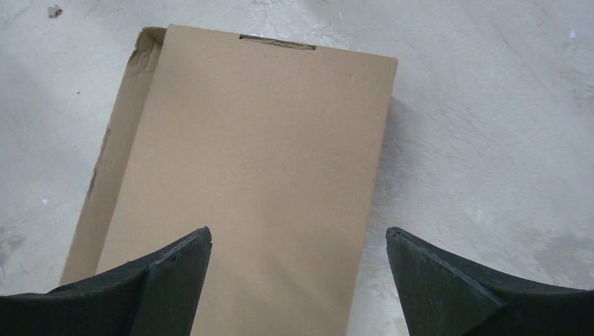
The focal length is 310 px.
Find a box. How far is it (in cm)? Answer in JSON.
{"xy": [242, 146], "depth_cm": 21.8}
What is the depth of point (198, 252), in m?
0.13
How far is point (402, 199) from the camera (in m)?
0.26
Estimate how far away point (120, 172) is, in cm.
22.5
